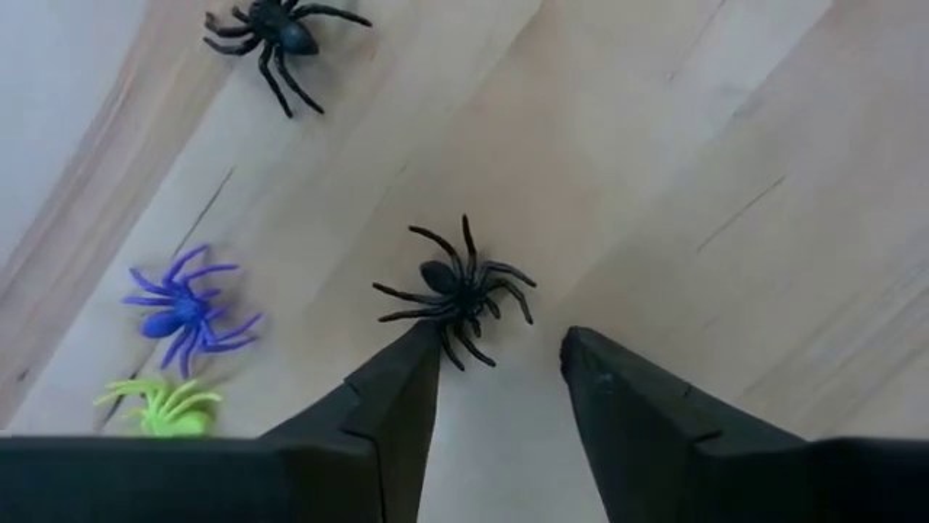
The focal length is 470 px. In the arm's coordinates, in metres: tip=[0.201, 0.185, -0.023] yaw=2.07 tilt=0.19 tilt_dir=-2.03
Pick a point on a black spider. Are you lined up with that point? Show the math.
Black spider: pixel (453, 288)
Spot straight below the gripper: (511, 347)
Offset right in the image ≈ -0.012 m
Offset up in the image ≈ 0.015 m
Image right, in the arm's axes = (cos(yaw), sin(yaw)) = (cos(2.07), sin(2.07)) = (-0.479, 0.878)
Image up, in the arm's axes = (-sin(yaw), cos(yaw)) = (-0.878, -0.479)
Move = offset right * image right + offset up * image up = -0.012 * (-0.479, 0.878) + 0.015 * (-0.878, -0.479) = (-0.007, -0.018) m
New position = tip + move = (0.201, 0.185) + (-0.007, -0.018) = (0.194, 0.167) m
Length of the move = sqrt((-0.007)^2 + (-0.018)^2) = 0.019 m
Lined up (within 0.02 m)? 0.019 < 0.02, so yes
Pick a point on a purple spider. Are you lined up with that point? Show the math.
Purple spider: pixel (183, 307)
Spot straight below the gripper: (511, 347)
Offset right in the image ≈ -0.076 m
Offset up in the image ≈ 0.009 m
Image right, in the arm's axes = (cos(yaw), sin(yaw)) = (cos(2.07), sin(2.07)) = (-0.479, 0.878)
Image up, in the arm's axes = (-sin(yaw), cos(yaw)) = (-0.878, -0.479)
Move = offset right * image right + offset up * image up = -0.076 * (-0.479, 0.878) + 0.009 * (-0.878, -0.479) = (0.029, -0.071) m
New position = tip + move = (0.201, 0.185) + (0.029, -0.071) = (0.230, 0.114) m
Length of the move = sqrt(0.029^2 + (-0.071)^2) = 0.077 m
Lined up (within 0.02 m)? 0.077 >= 0.02, so no
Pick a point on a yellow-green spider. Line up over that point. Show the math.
Yellow-green spider: pixel (160, 404)
Spot straight below the gripper: (511, 347)
Offset right in the image ≈ -0.086 m
Offset up in the image ≈ -0.016 m
Image right, in the arm's axes = (cos(yaw), sin(yaw)) = (cos(2.07), sin(2.07)) = (-0.479, 0.878)
Image up, in the arm's axes = (-sin(yaw), cos(yaw)) = (-0.878, -0.479)
Move = offset right * image right + offset up * image up = -0.086 * (-0.479, 0.878) + (-0.016) * (-0.878, -0.479) = (0.055, -0.068) m
New position = tip + move = (0.201, 0.185) + (0.055, -0.068) = (0.256, 0.117) m
Length of the move = sqrt(0.055^2 + (-0.068)^2) = 0.087 m
Lined up before moving (within 0.02 m)? 0.087 >= 0.02, so no
